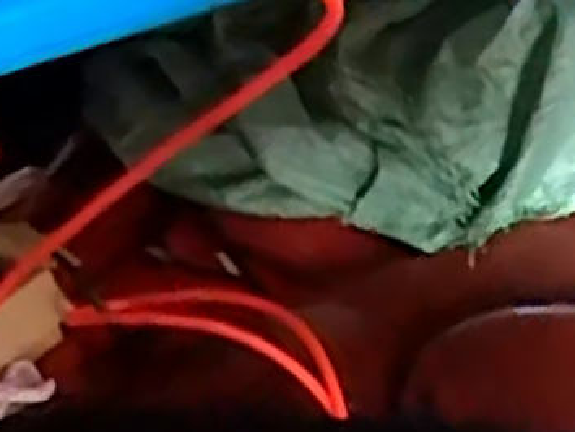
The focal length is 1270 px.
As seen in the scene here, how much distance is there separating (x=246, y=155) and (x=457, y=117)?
0.185 meters

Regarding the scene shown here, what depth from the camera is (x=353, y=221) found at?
1103 mm

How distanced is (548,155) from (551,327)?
15.2 centimetres

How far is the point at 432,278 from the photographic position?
1074 millimetres

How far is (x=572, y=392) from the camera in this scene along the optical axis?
99.7cm

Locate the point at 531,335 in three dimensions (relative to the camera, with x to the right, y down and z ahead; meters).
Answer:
(0.197, 0.096, 1.018)

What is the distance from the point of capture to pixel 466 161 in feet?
3.584

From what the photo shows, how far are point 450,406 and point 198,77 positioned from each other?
0.344 meters

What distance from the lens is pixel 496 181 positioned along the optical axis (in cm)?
107.9

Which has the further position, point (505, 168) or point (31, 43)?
point (505, 168)

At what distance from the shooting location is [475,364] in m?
1.017

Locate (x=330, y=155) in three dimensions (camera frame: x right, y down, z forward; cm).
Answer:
(3.7, -5.2, 107.9)

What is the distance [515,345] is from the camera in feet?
3.335

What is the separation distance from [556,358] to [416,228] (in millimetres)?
166

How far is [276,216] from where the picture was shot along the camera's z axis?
1.116 metres

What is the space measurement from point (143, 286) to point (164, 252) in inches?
1.45

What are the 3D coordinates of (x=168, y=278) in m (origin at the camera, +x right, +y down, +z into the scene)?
(-0.099, 0.052, 1.083)

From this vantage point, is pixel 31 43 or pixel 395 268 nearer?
pixel 31 43

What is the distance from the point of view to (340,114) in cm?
107.7

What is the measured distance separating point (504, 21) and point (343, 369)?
333 millimetres

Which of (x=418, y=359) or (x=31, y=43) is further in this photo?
(x=418, y=359)
